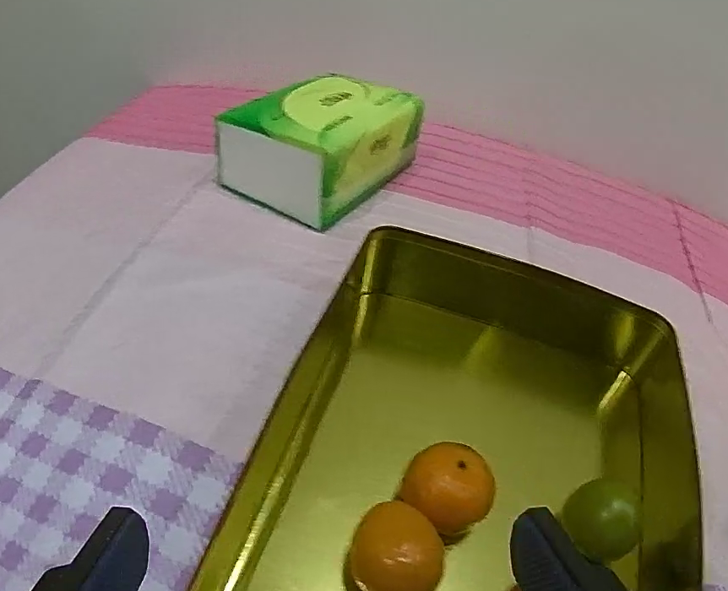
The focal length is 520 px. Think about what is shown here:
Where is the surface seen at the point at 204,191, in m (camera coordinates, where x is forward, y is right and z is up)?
(0.371, -0.116, 0.080)

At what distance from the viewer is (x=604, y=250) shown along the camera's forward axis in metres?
0.375

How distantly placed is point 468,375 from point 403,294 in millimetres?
61

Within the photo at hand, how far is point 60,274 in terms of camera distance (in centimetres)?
29.2

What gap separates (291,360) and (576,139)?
37.1cm

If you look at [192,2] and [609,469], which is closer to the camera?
[609,469]

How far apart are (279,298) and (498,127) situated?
31.3cm

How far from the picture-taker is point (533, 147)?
1.593ft

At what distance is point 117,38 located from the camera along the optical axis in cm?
51.0

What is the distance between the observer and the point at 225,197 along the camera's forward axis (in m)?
0.365

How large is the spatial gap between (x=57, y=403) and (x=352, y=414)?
0.147m

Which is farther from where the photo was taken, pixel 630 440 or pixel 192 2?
pixel 192 2

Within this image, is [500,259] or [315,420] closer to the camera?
[315,420]

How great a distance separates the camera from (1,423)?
0.209 m

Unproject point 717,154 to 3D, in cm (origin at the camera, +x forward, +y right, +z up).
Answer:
(42.0, 35.1, 15.4)

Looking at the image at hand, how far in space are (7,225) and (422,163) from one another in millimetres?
341

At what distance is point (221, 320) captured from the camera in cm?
27.6

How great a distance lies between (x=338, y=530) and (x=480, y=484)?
0.200 feet

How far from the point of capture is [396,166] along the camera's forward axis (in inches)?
15.91

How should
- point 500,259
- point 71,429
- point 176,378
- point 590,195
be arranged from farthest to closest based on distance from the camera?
1. point 590,195
2. point 500,259
3. point 176,378
4. point 71,429

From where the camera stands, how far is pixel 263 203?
36.2cm

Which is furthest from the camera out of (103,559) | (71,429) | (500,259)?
(500,259)

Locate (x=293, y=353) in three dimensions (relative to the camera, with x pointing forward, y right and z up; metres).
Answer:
(0.264, -0.036, -0.029)
